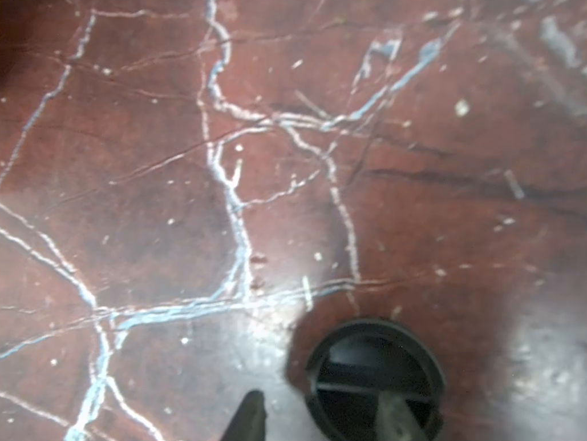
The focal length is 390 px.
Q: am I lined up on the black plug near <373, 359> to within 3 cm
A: yep
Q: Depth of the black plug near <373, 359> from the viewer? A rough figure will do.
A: roughly 10 cm
